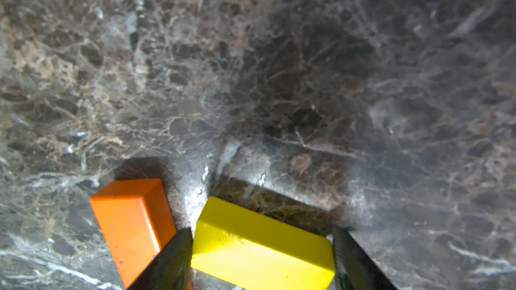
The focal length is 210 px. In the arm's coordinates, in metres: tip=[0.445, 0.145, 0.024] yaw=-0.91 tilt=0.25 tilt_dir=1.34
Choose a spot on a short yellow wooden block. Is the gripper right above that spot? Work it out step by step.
Short yellow wooden block: pixel (264, 253)
Spot straight below the gripper: (260, 238)
Gap right in the picture ≈ 0.002 m
Gap up in the picture ≈ 0.000 m
Picture right, in the arm's axes = (cos(yaw), sin(yaw)) = (cos(-0.91), sin(-0.91)) = (0.614, -0.790)
Picture up, in the arm's axes = (-sin(yaw), cos(yaw)) = (0.790, 0.614)
Move = gap right × picture right + gap up × picture up = 0.002 × (0.614, -0.790) + 0.000 × (0.790, 0.614) = (0.001, -0.002) m
Goal = tip + move = (0.445, 0.145) + (0.001, -0.002) = (0.446, 0.143) m
Length of the move = √(0.001² + (-0.002)²) = 0.002 m
Lined up (within 0.02 m)? 0.002 < 0.02, so yes
